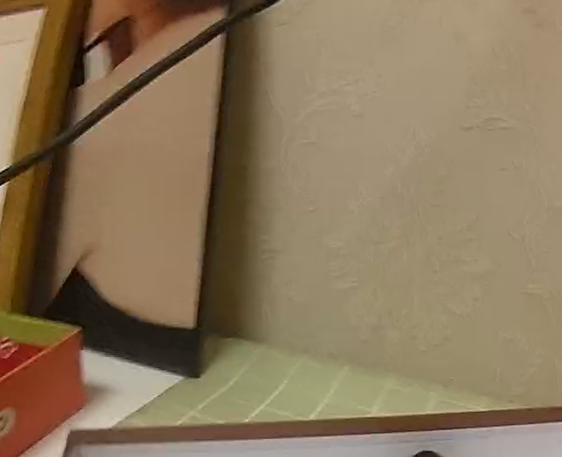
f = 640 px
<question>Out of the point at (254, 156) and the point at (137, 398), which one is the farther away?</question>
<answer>The point at (254, 156).</answer>
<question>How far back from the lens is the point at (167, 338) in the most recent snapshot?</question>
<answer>0.492 meters.</answer>
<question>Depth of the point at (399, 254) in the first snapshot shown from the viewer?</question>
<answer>0.513 meters.</answer>
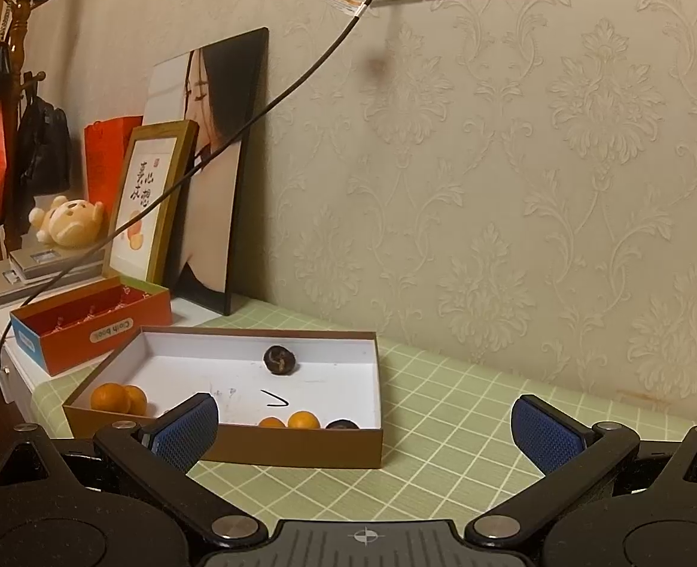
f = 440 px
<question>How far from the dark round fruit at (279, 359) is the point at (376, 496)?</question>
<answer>0.239 meters.</answer>
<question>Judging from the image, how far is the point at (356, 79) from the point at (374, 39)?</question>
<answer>0.066 meters.</answer>
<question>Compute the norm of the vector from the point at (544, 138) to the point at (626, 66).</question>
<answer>0.138 meters.</answer>
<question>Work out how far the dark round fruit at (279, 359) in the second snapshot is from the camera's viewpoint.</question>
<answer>0.546 meters.</answer>
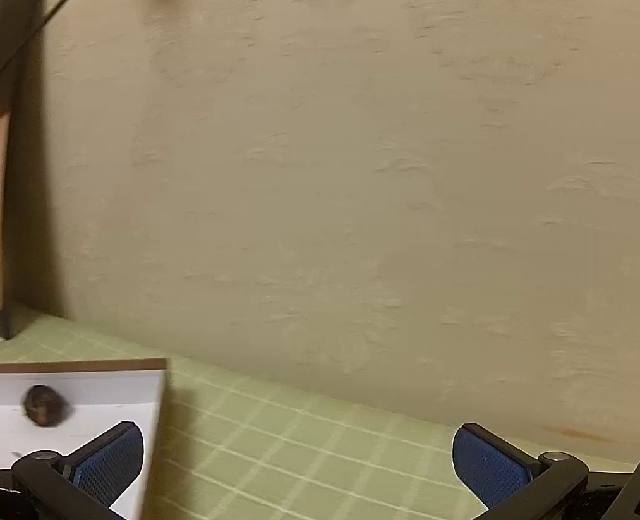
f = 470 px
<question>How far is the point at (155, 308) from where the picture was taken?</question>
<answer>0.514 meters.</answer>
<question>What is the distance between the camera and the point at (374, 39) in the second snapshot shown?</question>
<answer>0.569 meters.</answer>
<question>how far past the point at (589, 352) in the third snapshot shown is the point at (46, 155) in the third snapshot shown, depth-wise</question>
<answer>0.208 meters.</answer>
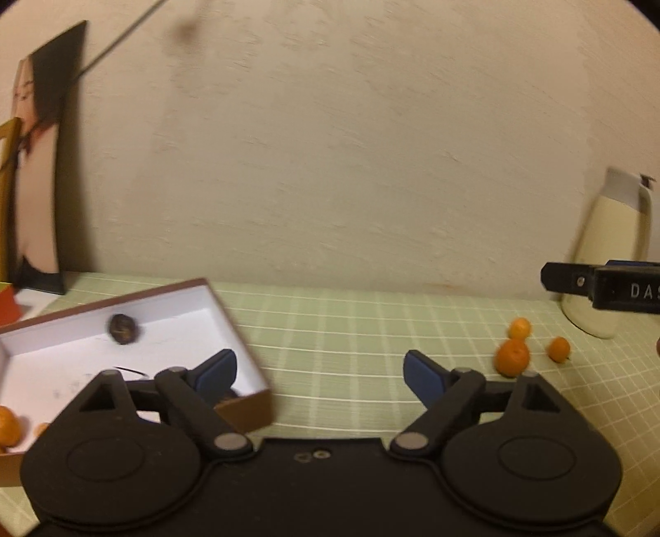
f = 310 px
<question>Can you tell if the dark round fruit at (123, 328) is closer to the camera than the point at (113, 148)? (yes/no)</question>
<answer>Yes.</answer>
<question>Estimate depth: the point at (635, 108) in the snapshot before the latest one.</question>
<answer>0.275 meters.</answer>
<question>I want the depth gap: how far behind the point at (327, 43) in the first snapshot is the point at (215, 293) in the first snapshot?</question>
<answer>0.082 meters.</answer>
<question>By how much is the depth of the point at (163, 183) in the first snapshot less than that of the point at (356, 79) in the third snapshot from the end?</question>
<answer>0.108 meters.</answer>
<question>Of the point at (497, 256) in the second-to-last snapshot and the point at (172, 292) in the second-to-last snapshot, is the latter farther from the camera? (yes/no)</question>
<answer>Yes.</answer>
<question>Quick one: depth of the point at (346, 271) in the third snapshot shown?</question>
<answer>0.407 meters.</answer>
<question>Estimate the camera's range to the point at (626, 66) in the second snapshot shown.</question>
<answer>0.388 meters.</answer>
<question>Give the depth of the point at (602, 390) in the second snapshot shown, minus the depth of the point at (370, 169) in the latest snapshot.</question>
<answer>0.096 meters.</answer>
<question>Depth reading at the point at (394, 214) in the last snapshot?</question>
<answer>0.425 meters.</answer>
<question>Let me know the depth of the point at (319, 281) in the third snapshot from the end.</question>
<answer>0.736 meters.</answer>
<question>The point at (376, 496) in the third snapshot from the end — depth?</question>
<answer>0.352 meters.</answer>
